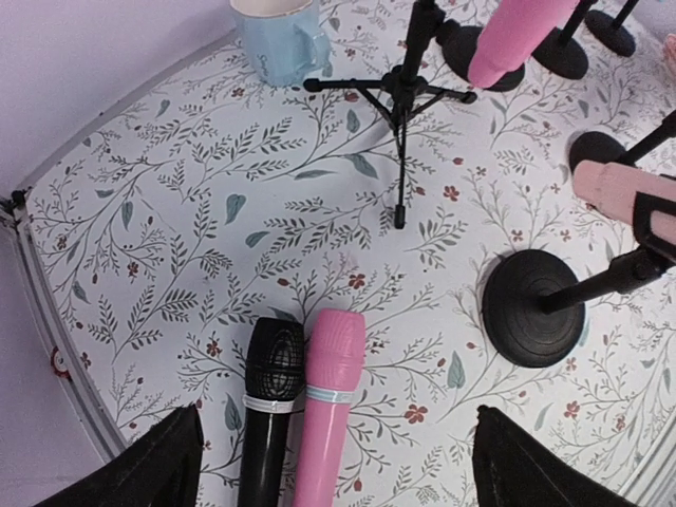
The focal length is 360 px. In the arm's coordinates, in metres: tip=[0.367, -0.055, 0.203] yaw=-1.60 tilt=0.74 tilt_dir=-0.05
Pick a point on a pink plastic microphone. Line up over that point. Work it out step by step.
Pink plastic microphone: pixel (336, 351)
Spot straight below the gripper: (331, 385)
Gap right in the picture ≈ 0.003 m
Gap up in the picture ≈ 0.025 m
Picture right, in the arm's axes = (cos(yaw), sin(yaw)) = (cos(-1.60), sin(-1.60)) = (-0.029, -1.000)
Picture up, in the arm's axes = (-sin(yaw), cos(yaw)) = (1.000, -0.029)
Move = gap right × picture right + gap up × picture up = 0.003 × (-0.029, -1.000) + 0.025 × (1.000, -0.029) = (0.025, -0.004) m
Target = tip + move = (0.367, -0.055) + (0.025, -0.004) = (0.392, -0.059) m
Distance to move = √(0.025² + (-0.004)²) = 0.025 m
Lined up before moving (within 0.02 m)? 0.025 ≥ 0.02, so no
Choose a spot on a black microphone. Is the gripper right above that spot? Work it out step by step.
Black microphone: pixel (276, 356)
Spot straight below the gripper: (331, 385)
Gap right in the picture ≈ -0.039 m
Gap up in the picture ≈ 0.021 m
Picture right, in the arm's axes = (cos(yaw), sin(yaw)) = (cos(-1.60), sin(-1.60)) = (-0.029, -1.000)
Picture up, in the arm's axes = (-sin(yaw), cos(yaw)) = (1.000, -0.029)
Move = gap right × picture right + gap up × picture up = -0.039 × (-0.029, -1.000) + 0.021 × (1.000, -0.029) = (0.022, 0.038) m
Target = tip + move = (0.367, -0.055) + (0.022, 0.038) = (0.389, -0.017) m
Distance to move = √(0.022² + 0.038²) = 0.044 m
Lined up (within 0.02 m)? 0.044 ≥ 0.02, so no
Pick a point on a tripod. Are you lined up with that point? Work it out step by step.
Tripod: pixel (402, 81)
Spot straight below the gripper: (331, 385)
Gap right in the picture ≈ 0.061 m
Gap up in the picture ≈ 0.240 m
Picture right, in the arm's axes = (cos(yaw), sin(yaw)) = (cos(-1.60), sin(-1.60)) = (-0.029, -1.000)
Picture up, in the arm's axes = (-sin(yaw), cos(yaw)) = (1.000, -0.029)
Move = gap right × picture right + gap up × picture up = 0.061 × (-0.029, -1.000) + 0.240 × (1.000, -0.029) = (0.238, -0.068) m
Target = tip + move = (0.367, -0.055) + (0.238, -0.068) = (0.605, -0.123) m
Distance to move = √(0.238² + (-0.068)²) = 0.248 m
Lined up (within 0.02 m)? 0.248 ≥ 0.02, so no
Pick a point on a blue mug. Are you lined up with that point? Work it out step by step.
Blue mug: pixel (287, 47)
Spot straight below the gripper: (331, 385)
Gap right in the picture ≈ -0.042 m
Gap up in the picture ≈ 0.291 m
Picture right, in the arm's axes = (cos(yaw), sin(yaw)) = (cos(-1.60), sin(-1.60)) = (-0.029, -1.000)
Picture up, in the arm's axes = (-sin(yaw), cos(yaw)) = (1.000, -0.029)
Move = gap right × picture right + gap up × picture up = -0.042 × (-0.029, -1.000) + 0.291 × (1.000, -0.029) = (0.292, 0.034) m
Target = tip + move = (0.367, -0.055) + (0.292, 0.034) = (0.659, -0.021) m
Distance to move = √(0.292² + 0.034²) = 0.294 m
Lined up (within 0.02 m)? 0.294 ≥ 0.02, so no
